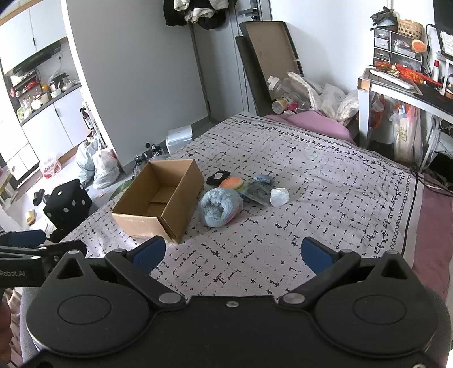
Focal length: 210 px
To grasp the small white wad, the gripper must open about 0.044 metres.
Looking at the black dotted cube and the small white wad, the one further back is the black dotted cube.
